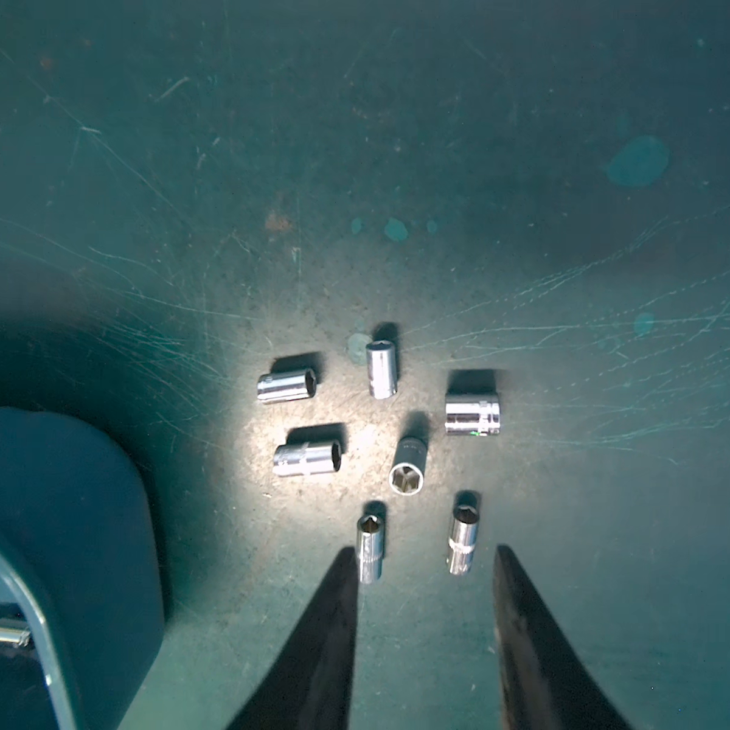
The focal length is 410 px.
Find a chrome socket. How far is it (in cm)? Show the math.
Location: (300, 460)
Endpoints: (273, 460), (341, 457)
Apparent span = sqrt((341 - 273)^2 + (460 - 457)^2) = 68 px
Actual span: about 2.8 cm
Distance = focal length * actual span / apparent span = 410 * 2.8 / 68 = 16.9 cm
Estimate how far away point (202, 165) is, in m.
0.150
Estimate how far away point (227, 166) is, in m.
0.150
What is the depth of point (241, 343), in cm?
16.9
